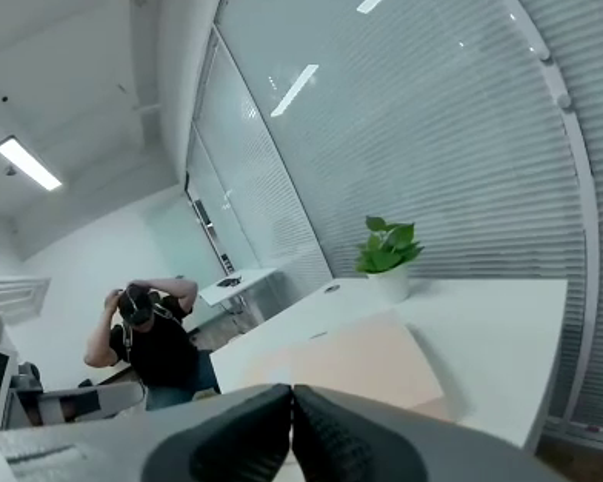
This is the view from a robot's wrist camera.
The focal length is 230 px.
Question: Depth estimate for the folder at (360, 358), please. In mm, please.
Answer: 322 mm

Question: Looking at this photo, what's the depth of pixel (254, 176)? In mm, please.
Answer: 1551 mm

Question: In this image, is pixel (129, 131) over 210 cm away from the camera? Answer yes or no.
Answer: Yes

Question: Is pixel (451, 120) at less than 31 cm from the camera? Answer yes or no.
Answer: No

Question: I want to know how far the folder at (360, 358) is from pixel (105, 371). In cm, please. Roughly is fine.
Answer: 454 cm

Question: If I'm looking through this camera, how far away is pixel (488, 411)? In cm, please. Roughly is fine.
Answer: 19 cm

